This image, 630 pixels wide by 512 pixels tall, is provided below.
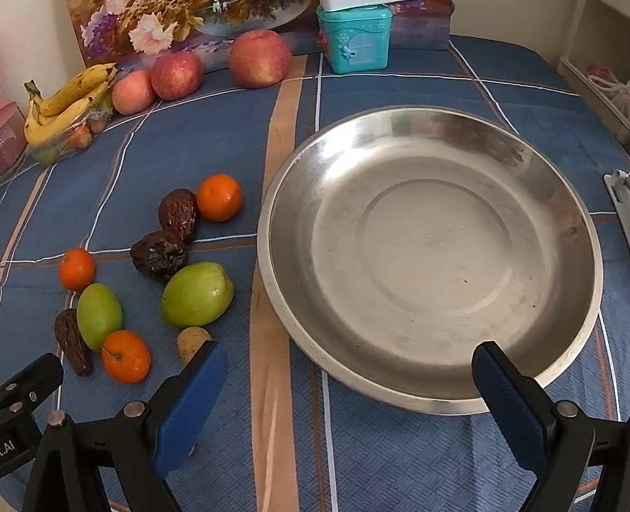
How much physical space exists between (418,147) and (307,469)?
24.8 cm

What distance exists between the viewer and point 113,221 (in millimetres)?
257

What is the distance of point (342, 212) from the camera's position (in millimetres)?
221

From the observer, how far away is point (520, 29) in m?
0.337

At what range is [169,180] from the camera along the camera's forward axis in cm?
26.7

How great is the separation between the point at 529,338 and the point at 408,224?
0.115 metres

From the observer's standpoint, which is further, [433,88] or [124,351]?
[433,88]

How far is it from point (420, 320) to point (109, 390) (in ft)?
0.741

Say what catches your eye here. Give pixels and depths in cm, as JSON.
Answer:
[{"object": "small brown fruit", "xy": [190, 340], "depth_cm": 16.8}, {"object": "teal box", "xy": [354, 37], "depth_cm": 28.3}, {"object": "steel plate", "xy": [576, 213], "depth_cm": 16.2}]

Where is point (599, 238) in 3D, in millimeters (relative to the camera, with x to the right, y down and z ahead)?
(236, -15, 176)

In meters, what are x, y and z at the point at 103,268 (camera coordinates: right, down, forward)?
(-0.192, 0.011, 0.231)

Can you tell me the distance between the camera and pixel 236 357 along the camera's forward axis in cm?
18.0

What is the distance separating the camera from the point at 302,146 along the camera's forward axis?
21.8cm

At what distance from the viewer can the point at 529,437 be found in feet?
0.182

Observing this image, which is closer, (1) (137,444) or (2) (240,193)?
(1) (137,444)

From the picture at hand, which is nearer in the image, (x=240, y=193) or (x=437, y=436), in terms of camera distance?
(x=437, y=436)

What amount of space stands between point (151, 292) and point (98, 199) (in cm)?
16.3

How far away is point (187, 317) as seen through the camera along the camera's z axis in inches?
6.87
